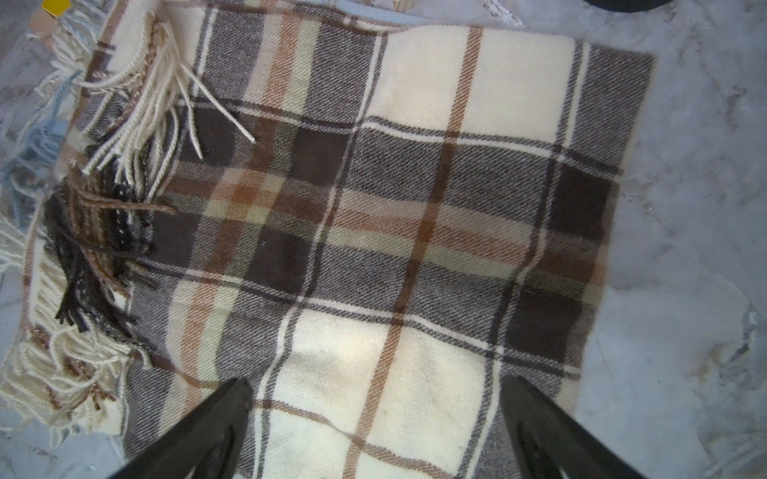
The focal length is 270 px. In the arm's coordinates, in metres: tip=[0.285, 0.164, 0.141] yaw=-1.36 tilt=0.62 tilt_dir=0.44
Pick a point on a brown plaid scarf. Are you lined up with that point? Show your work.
Brown plaid scarf: at (374, 262)
Where the gripper would land if lowered vertically: (400, 334)
Error right in the image ≈ -0.019 m
Error up in the image ≈ 0.047 m
Image right, in the arm's axes = (cos(yaw), sin(yaw)) = (cos(-1.36), sin(-1.36)) = (0.209, -0.978)
Image up, in the arm's axes = (-sin(yaw), cos(yaw)) = (0.978, 0.209)
Move = error right · image right + error up · image up = -0.019 · (0.209, -0.978) + 0.047 · (0.978, 0.209) = (0.042, 0.028) m
Goal = tip + move = (0.285, 0.164) + (0.042, 0.028) = (0.327, 0.192) m
Distance to move = √(0.042² + 0.028²) = 0.050 m
Lined up (within 0.02 m)? 0.050 ≥ 0.02, so no
